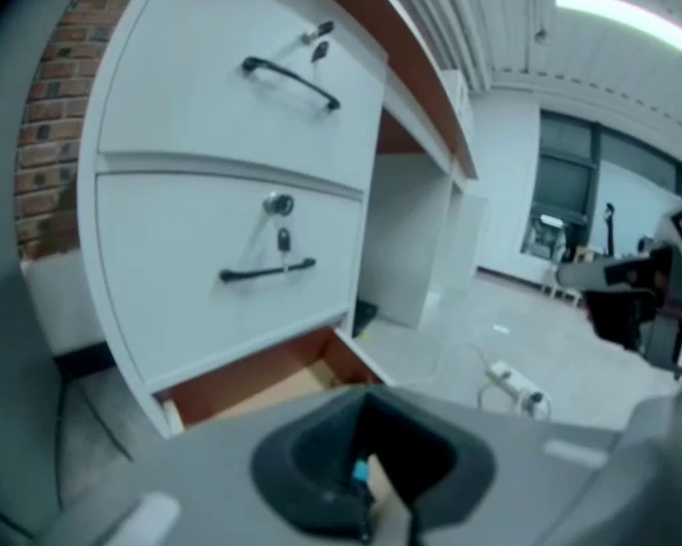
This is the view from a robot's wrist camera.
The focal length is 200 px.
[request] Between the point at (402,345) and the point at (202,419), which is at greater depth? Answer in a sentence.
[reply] Of the pair the point at (402,345) and the point at (202,419), the one farther out is the point at (402,345).
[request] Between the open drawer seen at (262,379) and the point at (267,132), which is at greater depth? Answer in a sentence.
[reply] Of the pair the open drawer seen at (262,379) and the point at (267,132), the one farther out is the open drawer seen at (262,379).
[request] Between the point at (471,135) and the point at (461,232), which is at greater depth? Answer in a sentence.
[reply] Of the pair the point at (471,135) and the point at (461,232), the one farther out is the point at (471,135).
